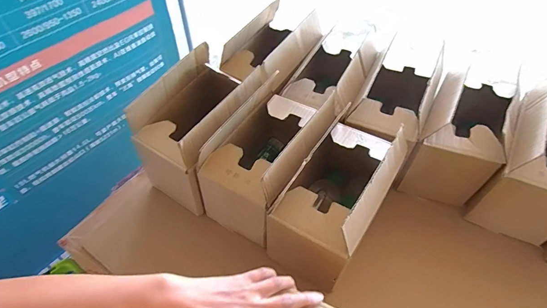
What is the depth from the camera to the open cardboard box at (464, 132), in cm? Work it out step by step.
Edge pixels: (488, 85), (438, 202)
Physical size across the line of sight ~ 24.5 cm
Apparent size = sqrt((488 - 438)**2 + (202 - 85)**2) = 127 px
Focal length ~ 330 px
Depth = focal length * physical size / apparent size = 330 * 24.5 / 127 = 63.7 cm
